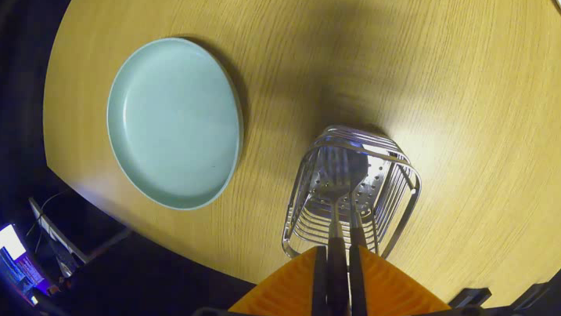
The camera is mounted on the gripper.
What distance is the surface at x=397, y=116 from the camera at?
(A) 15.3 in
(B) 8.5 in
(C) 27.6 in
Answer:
B
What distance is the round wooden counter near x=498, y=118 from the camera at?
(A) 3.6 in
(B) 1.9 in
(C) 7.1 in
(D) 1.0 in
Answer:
C
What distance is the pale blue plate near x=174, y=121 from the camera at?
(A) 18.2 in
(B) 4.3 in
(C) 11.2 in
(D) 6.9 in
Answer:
C
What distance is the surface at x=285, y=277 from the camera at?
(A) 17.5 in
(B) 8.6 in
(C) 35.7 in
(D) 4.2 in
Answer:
D
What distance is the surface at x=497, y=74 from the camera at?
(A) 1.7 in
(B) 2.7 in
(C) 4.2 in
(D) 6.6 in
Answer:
D
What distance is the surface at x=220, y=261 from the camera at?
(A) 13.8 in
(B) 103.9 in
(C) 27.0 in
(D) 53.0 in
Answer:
A
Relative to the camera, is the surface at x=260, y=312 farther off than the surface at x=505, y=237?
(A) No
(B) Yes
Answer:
A
